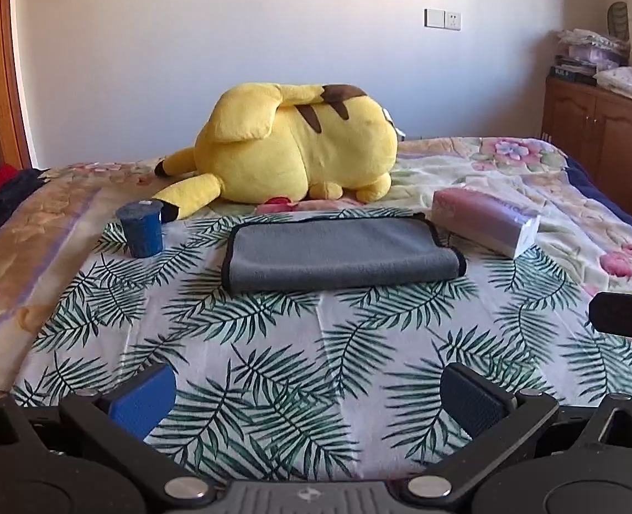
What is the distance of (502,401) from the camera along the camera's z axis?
0.094 meters

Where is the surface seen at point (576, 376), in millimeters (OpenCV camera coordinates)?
(248, 111, 322)

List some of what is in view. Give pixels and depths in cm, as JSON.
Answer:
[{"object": "yellow plush toy", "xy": [297, 150], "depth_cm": 69.7}, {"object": "palm-leaf sheet", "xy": [285, 347], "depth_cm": 37.1}, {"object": "pink tissue pack", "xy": [487, 222], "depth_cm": 53.2}, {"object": "grey towel", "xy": [334, 256], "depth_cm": 49.8}, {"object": "small blue cup", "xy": [140, 236], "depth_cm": 50.3}]

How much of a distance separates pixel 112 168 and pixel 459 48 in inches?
56.61

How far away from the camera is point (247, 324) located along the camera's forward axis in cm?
40.1

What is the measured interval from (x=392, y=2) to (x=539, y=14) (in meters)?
0.717

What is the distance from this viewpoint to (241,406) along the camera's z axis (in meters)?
0.309

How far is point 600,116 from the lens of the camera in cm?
128.1

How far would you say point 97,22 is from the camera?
1.307 m

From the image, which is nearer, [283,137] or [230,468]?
[230,468]

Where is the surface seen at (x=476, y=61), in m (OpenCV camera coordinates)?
(0.697, -0.852, 1.554)

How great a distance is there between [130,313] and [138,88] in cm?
140.6

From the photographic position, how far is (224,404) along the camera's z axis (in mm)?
311

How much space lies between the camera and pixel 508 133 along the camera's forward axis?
1.718 meters

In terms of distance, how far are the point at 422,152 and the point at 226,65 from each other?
0.946 meters

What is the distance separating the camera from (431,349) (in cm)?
36.8

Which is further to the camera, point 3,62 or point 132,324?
point 3,62

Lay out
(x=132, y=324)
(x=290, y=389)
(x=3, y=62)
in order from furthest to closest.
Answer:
(x=3, y=62)
(x=132, y=324)
(x=290, y=389)
